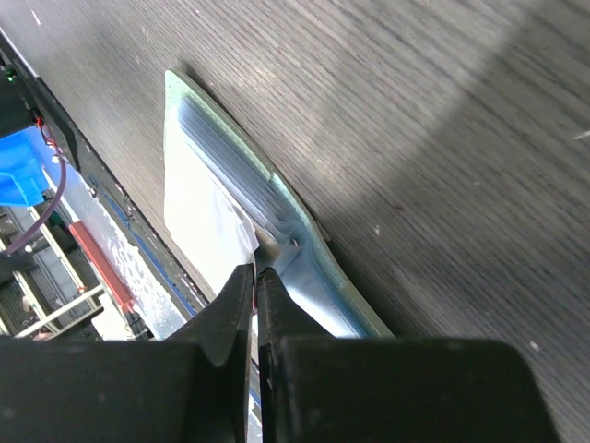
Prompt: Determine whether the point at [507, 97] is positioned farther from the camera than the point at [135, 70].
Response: no

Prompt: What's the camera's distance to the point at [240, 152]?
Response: approx. 13.9 centimeters

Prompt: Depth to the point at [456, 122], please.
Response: approx. 7.9 centimeters

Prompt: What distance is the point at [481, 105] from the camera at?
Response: approx. 7.4 centimeters

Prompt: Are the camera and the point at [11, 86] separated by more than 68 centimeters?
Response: no

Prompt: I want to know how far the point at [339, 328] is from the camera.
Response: approx. 13.9 centimeters

